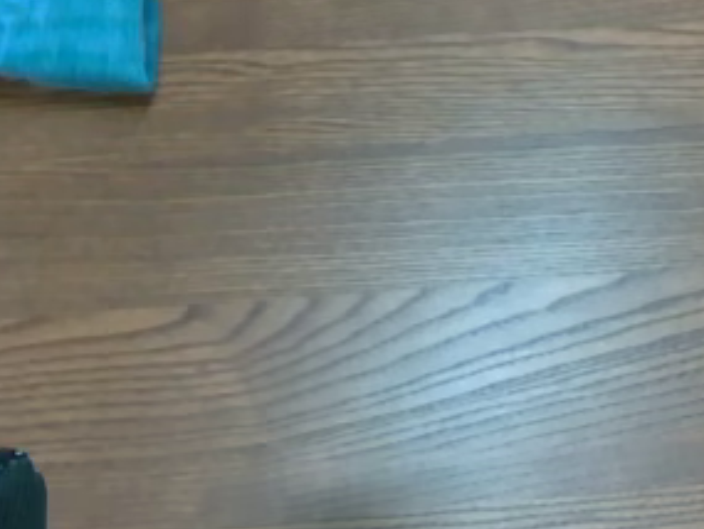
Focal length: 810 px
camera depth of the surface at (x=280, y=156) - 49 cm
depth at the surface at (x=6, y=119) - 50 cm
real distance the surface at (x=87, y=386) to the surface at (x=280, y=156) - 17 cm
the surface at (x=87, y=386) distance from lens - 46 cm
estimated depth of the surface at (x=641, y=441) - 44 cm
